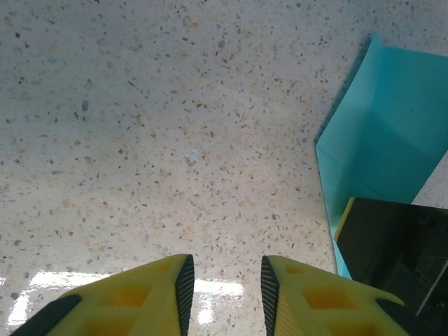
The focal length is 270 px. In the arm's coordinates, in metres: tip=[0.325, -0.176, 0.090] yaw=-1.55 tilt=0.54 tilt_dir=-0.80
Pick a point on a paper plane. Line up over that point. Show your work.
Paper plane: at (392, 119)
Where the gripper would land: (176, 210)
Offset right in the picture ≈ 0.160 m
Offset up in the picture ≈ 0.058 m
Picture right, in the arm's axes = (cos(yaw), sin(yaw)) = (cos(-1.55), sin(-1.55)) = (0.021, -1.000)
Picture up, in the arm's axes = (-sin(yaw), cos(yaw)) = (1.000, 0.021)
Move = offset right × picture right + offset up × picture up = 0.160 × (0.021, -1.000) + 0.058 × (1.000, 0.021) = (0.061, -0.159) m
Goal = tip + move = (0.325, -0.176) + (0.061, -0.159) = (0.386, -0.335) m
Distance to move = √(0.061² + (-0.159)²) = 0.170 m
Already lined up (within 0.02 m)? 0.170 ≥ 0.02, so no
